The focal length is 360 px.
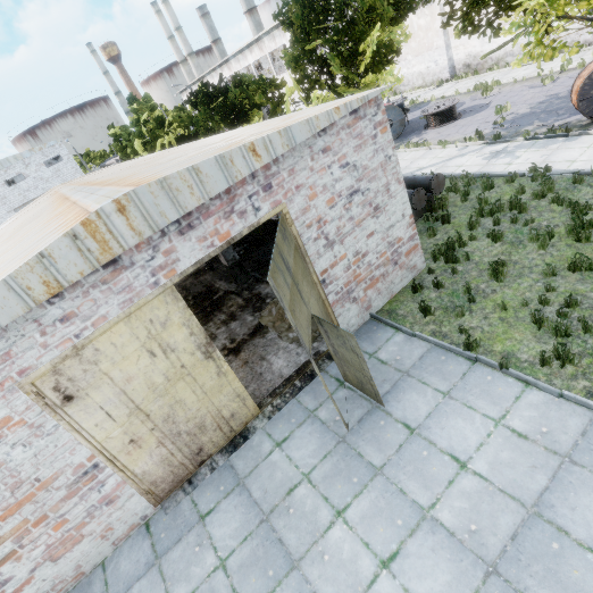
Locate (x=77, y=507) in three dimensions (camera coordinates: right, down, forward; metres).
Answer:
(-4.11, 3.93, 6.77)

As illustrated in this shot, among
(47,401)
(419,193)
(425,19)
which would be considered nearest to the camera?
(47,401)

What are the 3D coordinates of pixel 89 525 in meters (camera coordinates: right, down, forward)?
(-4.01, 4.40, 6.99)

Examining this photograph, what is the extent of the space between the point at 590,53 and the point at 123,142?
4777 cm

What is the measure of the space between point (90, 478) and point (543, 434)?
26.1ft

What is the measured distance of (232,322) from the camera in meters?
12.5

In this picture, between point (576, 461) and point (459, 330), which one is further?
point (459, 330)

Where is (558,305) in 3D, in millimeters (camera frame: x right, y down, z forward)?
(5549, 160, 8014)

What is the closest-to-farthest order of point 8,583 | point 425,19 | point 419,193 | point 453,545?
point 453,545 → point 8,583 → point 419,193 → point 425,19

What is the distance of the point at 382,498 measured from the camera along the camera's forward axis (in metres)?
6.30

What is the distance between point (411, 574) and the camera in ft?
17.6

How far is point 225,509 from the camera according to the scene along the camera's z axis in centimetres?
721

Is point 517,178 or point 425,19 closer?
point 517,178

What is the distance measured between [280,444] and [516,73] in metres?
26.9

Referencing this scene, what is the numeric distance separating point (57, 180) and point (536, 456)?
235 ft

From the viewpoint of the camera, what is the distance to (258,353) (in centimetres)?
1052

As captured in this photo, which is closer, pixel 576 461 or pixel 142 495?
pixel 576 461

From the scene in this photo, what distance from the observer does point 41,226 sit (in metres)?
8.34

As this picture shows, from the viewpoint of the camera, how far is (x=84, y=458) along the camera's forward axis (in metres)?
6.60

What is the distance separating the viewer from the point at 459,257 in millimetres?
10604

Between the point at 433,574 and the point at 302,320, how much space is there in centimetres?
405

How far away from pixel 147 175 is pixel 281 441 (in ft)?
20.8

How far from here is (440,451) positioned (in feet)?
21.5
